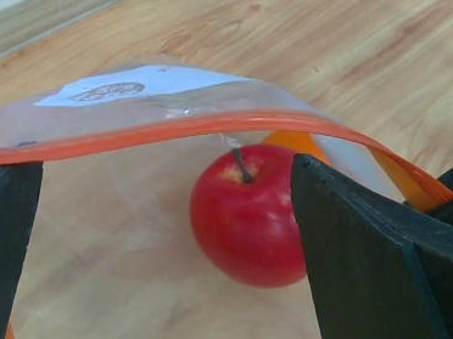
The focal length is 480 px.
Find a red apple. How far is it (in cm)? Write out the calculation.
Position in the image: (241, 213)
Edge pixels: (239, 149), (251, 284)
Apparent size = √((251 − 239)² + (284 − 149)²) = 136 px
Actual size ≈ 8.0 cm
Distance from the camera = focal length × actual size / apparent size = 480 × 8.0 / 136 = 28.2 cm
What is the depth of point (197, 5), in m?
0.46
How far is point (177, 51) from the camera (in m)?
0.43
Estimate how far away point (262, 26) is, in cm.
45.9
